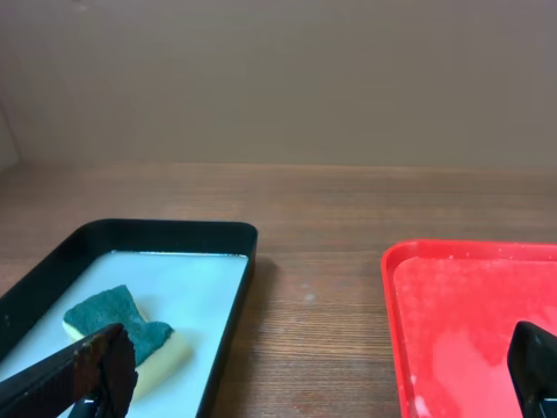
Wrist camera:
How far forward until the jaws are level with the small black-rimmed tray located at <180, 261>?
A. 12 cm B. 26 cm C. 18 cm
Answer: B. 26 cm
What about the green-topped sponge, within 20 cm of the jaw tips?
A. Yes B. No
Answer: B. No
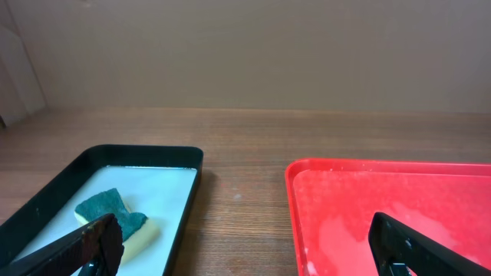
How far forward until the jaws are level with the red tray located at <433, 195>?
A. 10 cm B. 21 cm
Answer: B. 21 cm
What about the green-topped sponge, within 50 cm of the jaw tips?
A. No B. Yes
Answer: B. Yes
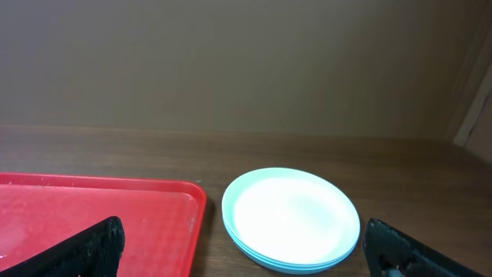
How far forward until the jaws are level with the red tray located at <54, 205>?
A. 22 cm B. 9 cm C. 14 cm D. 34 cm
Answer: A. 22 cm
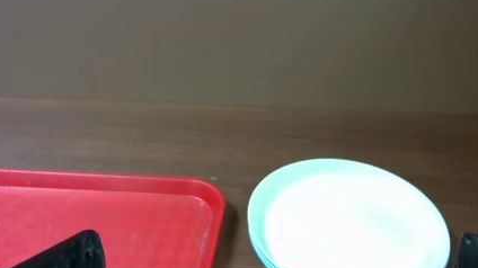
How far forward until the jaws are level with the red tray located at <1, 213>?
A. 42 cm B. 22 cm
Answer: B. 22 cm
